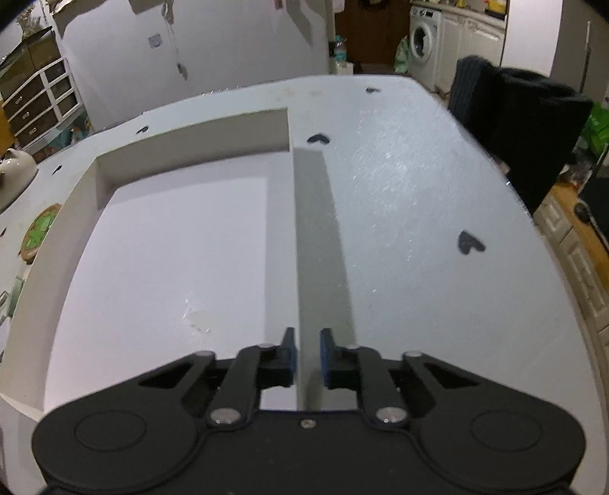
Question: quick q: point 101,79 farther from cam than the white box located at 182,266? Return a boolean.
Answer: true

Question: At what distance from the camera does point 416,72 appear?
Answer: 2163 millimetres or so.

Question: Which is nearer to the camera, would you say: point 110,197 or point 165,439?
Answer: Point 165,439 is closest.

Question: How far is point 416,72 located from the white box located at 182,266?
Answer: About 2918 millimetres, straight-line.

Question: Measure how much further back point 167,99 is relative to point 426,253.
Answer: That's about 724 millimetres.

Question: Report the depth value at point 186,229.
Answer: About 243 millimetres.

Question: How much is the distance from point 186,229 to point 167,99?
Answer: roughly 1072 millimetres

